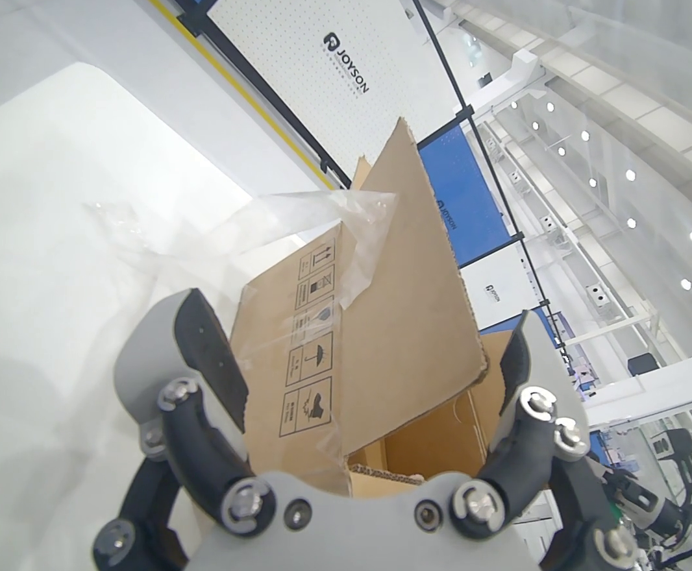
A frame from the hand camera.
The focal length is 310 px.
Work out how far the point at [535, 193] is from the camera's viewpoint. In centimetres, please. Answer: 596.3
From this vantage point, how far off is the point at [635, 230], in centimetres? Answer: 505.9
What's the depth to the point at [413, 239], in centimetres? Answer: 17.7
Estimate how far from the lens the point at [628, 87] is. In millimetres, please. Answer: 4174
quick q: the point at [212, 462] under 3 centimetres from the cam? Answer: no
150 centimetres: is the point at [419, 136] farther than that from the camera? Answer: yes
